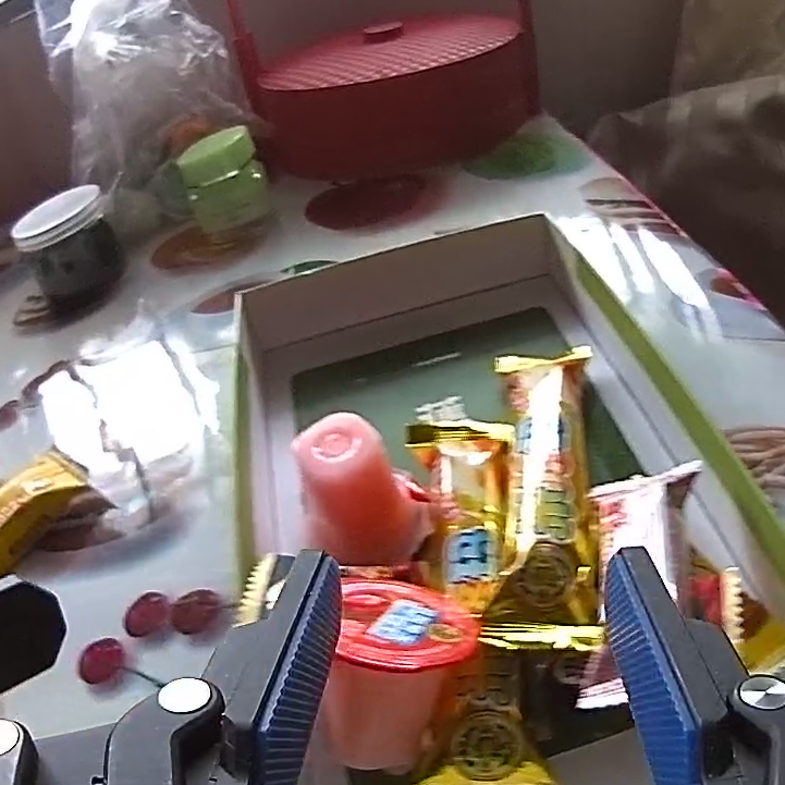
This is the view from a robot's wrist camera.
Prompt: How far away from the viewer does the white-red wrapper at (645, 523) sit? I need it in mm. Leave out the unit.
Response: 165

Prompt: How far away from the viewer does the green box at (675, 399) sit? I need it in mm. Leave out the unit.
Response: 214

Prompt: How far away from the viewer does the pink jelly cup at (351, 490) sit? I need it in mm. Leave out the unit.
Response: 197

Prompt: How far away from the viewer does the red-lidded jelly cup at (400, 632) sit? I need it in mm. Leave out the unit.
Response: 152

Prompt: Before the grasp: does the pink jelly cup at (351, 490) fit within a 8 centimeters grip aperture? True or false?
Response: True

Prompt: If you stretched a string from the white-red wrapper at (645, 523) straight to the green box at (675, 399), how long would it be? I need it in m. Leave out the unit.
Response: 0.063

